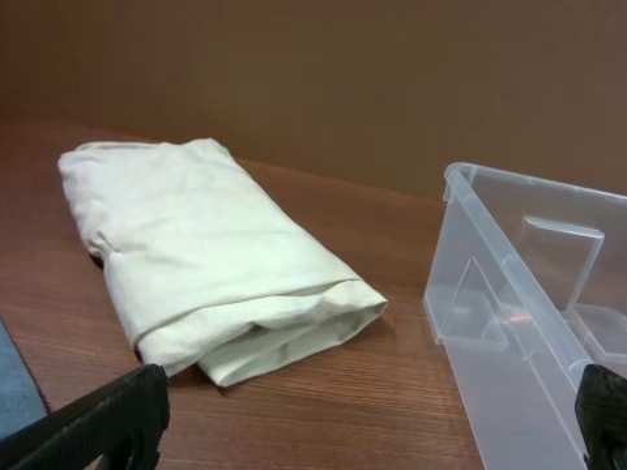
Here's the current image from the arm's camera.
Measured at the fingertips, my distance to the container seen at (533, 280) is 15.9 cm.
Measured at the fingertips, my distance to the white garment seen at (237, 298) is 22.5 cm.
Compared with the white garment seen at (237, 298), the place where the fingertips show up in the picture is lower.
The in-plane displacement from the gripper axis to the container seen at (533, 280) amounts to 8.6 cm right and 5.0 cm down.
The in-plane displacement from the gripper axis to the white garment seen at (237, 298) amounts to 9.7 cm left and 9.8 cm down.
